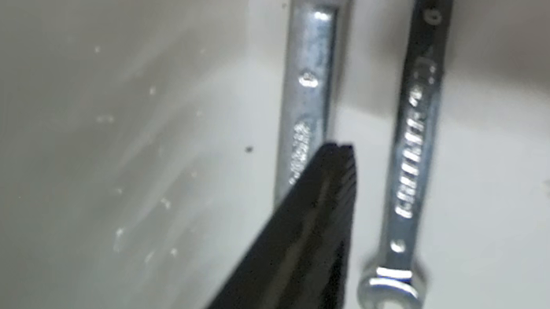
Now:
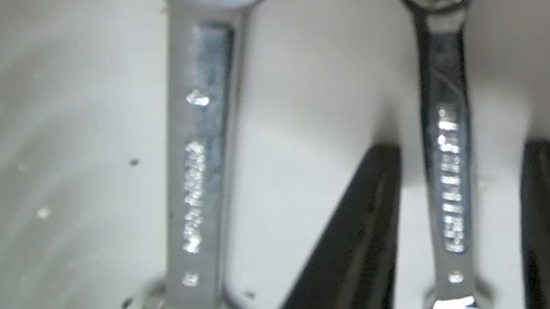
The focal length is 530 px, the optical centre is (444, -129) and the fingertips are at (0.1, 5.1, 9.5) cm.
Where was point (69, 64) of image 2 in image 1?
[208, 50]
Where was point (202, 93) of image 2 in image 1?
[312, 75]
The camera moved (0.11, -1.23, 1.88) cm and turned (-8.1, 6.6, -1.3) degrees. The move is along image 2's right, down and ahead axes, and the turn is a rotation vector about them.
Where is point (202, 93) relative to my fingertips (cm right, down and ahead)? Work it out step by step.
In image 1: (312, 75)
Lens distortion: small
Corrected for the turn = (312, 75) rotated by (8.1, -6.6, 1.3) degrees = (248, -5)
Parallax in y = -5 - 93 = -98 px
Pixels from centre = -5 - (-129) = 124 px
Depth = (focal length × move down - pixels from centre × move ahead) / parallax = (530 × (-1.23) - 124 × 1.88) / (-98) = (-651.9 - 233.12) / (-98) = -885.02 / (-98) = 9.0 cm
Right of the camera ≈ -4.1 cm
Down from the camera ≈ 3.5 cm
Offset = (right, down, depth) - fingertips = (-4.1, 3.5, 9.0) - (0.1, 5.1, 9.5) = (-4.2, -1.6, -0.5) cm
Is that point where the fingertips would close? maybe
